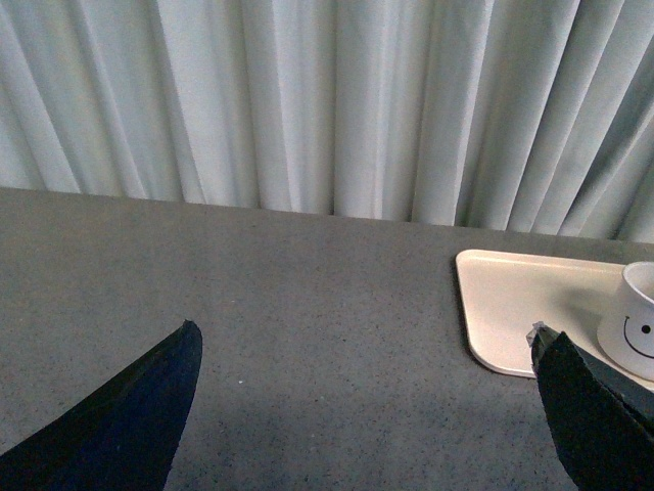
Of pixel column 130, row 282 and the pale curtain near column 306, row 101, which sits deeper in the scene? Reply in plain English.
the pale curtain near column 306, row 101
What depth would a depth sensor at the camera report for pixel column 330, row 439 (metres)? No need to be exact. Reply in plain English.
Pixel column 330, row 439 sits about 0.34 meters away.
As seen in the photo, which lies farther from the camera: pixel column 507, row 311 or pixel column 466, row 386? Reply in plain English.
Pixel column 507, row 311 is more distant.
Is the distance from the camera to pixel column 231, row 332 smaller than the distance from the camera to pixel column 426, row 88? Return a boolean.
True
